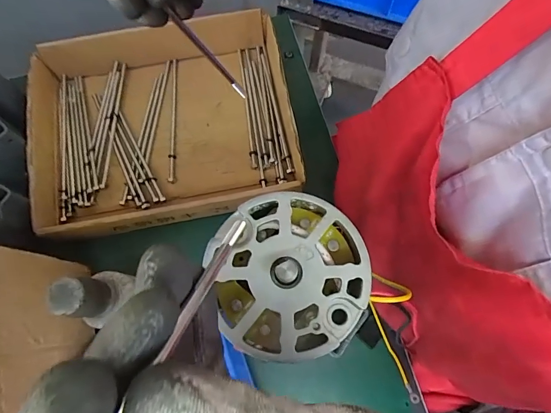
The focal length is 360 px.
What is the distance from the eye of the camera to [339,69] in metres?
1.14

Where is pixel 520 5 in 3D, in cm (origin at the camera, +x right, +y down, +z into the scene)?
(12.2, -10.1, 18.1)

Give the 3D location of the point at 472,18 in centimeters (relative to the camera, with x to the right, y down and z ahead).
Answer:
(11.0, -10.5, 20.2)

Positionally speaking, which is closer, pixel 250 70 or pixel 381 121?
pixel 381 121

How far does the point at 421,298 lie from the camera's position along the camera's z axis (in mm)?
274

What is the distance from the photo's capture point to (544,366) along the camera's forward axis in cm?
18.9

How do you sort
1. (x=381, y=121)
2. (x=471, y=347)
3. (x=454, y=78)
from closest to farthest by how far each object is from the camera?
(x=454, y=78)
(x=471, y=347)
(x=381, y=121)

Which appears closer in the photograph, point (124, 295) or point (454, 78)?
point (454, 78)

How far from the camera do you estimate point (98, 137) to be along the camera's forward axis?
1.494ft

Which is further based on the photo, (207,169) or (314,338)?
(207,169)

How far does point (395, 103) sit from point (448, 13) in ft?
0.20

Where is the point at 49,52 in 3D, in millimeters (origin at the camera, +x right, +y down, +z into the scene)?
(-281, -192, 451)

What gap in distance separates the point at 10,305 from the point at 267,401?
0.968 feet

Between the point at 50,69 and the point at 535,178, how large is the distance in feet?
1.77

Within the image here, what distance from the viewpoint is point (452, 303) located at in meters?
0.24

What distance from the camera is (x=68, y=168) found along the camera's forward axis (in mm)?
439

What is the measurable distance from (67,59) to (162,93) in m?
0.12

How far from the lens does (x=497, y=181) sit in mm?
205

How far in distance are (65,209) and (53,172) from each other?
0.147ft

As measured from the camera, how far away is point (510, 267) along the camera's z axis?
0.668ft

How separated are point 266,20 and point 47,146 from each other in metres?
0.31

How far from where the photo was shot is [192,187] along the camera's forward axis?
0.45m

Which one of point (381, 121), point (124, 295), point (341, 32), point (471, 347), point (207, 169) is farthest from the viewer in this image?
point (341, 32)
